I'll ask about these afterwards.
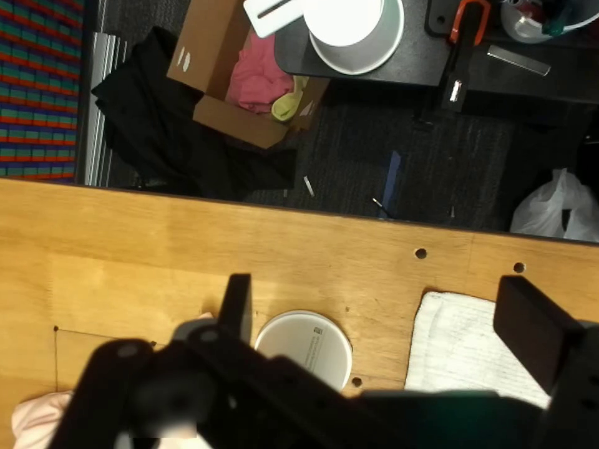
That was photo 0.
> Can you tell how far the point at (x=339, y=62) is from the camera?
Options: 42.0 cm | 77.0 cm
42.0 cm
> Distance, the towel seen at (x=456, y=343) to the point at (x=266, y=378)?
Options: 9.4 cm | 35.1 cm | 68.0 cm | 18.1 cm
35.1 cm
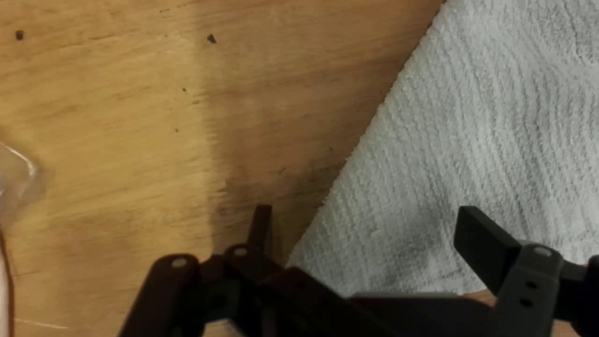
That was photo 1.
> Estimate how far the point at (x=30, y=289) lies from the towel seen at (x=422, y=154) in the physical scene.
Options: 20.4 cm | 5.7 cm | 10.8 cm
20.4 cm
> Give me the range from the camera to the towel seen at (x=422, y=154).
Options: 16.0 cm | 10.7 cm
16.0 cm
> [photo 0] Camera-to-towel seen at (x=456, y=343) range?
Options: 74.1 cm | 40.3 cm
40.3 cm
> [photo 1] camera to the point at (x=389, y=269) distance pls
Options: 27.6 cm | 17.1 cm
17.1 cm
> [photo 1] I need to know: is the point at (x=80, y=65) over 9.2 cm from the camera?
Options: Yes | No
Yes
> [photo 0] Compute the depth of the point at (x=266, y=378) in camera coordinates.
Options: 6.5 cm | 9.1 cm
9.1 cm
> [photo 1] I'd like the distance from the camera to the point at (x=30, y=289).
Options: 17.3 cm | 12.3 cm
17.3 cm
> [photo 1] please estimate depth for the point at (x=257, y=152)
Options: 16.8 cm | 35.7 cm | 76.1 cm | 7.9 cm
16.8 cm
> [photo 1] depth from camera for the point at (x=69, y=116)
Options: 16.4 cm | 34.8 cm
16.4 cm
